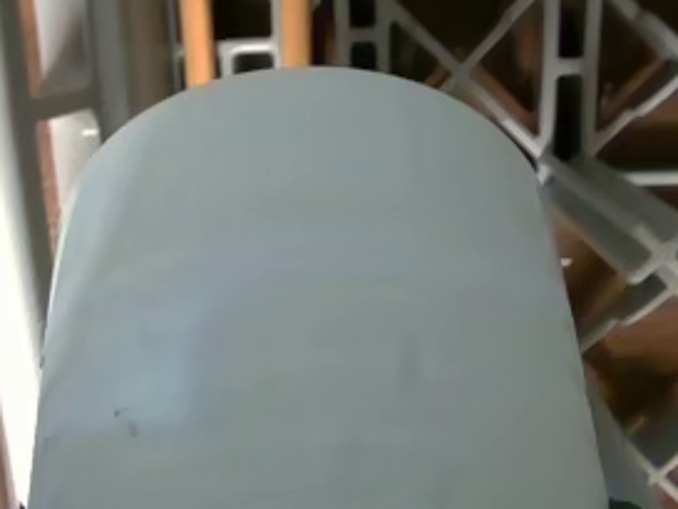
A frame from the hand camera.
distance camera to point (115, 328):
83 mm
point (122, 343)-point (192, 11) closer to camera:
Point (122, 343)
camera-to-point (316, 440) distance:
72 mm
Distance (point (192, 11), point (122, 343)):
129 mm
point (55, 438) camera depth:
82 mm
point (463, 433) z-depth:
75 mm
point (532, 324) camera depth:
87 mm
